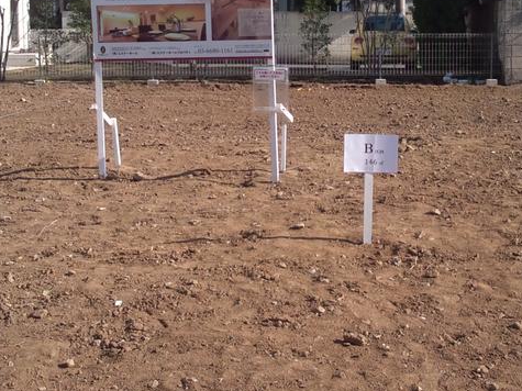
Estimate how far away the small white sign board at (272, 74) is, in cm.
982.8
